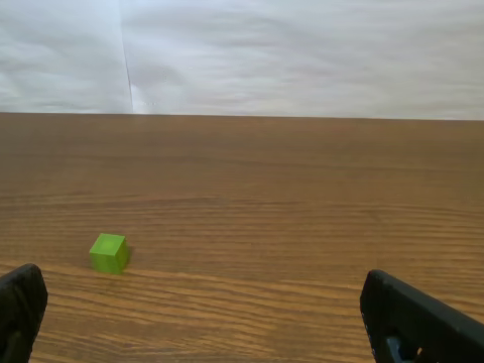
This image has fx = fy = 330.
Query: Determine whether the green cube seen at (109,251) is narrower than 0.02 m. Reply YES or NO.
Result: NO.
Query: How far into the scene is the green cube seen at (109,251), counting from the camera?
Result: ~12.4 in.
